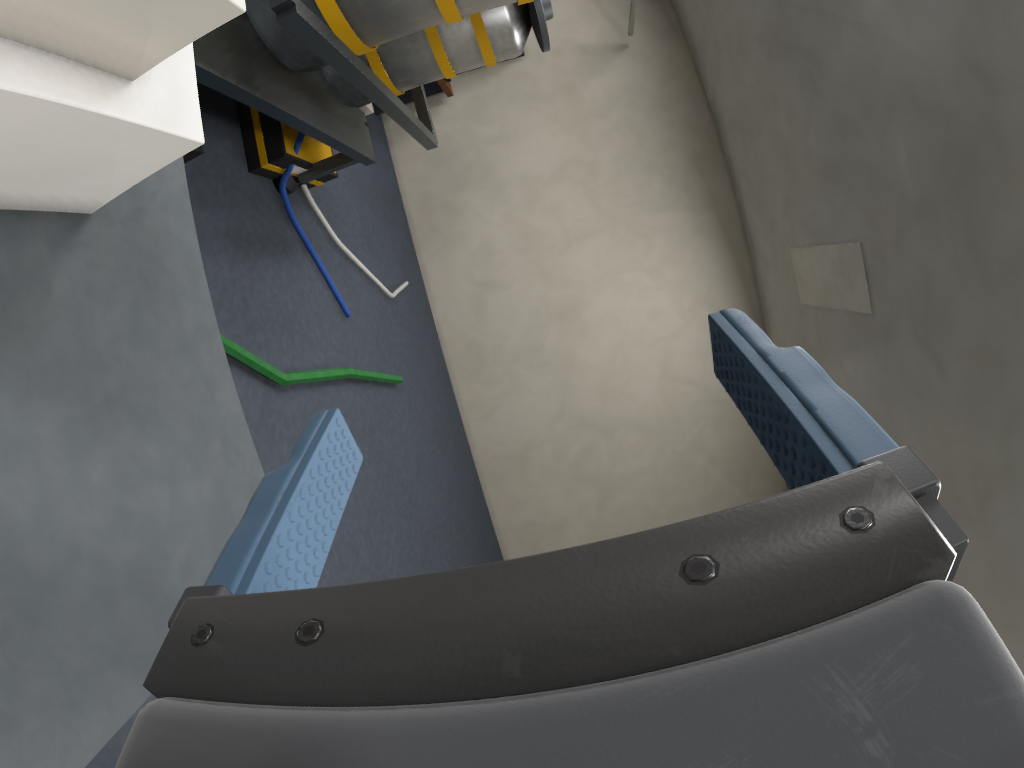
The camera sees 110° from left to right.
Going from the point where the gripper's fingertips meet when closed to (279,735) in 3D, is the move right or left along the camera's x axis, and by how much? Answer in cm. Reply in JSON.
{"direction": "left", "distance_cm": 3.0}

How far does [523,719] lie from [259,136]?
2.768 m

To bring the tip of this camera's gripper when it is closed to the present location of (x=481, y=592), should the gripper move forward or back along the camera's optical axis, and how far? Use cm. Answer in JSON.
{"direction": "back", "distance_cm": 9.0}

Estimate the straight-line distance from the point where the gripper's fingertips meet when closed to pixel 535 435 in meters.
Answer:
5.173

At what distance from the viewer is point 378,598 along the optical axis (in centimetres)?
6.5

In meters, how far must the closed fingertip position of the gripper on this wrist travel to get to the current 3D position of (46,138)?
0.419

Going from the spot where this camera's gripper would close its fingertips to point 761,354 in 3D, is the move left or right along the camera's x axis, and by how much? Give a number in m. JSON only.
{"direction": "right", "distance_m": 0.054}

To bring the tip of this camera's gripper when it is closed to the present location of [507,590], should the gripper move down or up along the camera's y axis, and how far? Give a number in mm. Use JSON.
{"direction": "down", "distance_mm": 23}

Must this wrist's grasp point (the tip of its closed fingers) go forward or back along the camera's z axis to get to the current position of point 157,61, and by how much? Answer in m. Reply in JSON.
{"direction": "forward", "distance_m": 0.146}

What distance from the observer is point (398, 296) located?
13.860ft

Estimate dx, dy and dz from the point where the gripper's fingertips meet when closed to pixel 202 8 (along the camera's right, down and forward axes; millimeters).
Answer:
(-222, -267, 111)

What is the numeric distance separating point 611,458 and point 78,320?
16.843ft

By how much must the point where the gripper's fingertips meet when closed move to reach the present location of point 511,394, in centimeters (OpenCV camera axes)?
(-0.9, 10.2, 508.3)

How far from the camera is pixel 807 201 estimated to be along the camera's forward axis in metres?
3.239

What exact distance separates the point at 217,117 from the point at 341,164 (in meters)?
0.707

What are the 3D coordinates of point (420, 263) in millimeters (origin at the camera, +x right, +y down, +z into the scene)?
(-897, -1182, 5065)

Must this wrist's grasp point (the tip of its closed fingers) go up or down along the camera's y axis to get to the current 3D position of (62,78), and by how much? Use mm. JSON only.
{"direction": "up", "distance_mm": 216}

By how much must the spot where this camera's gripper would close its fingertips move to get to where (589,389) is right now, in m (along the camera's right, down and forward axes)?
(0.754, 0.052, 4.999)

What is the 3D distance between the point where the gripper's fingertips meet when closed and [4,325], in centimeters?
48.6

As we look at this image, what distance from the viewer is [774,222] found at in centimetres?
394.4
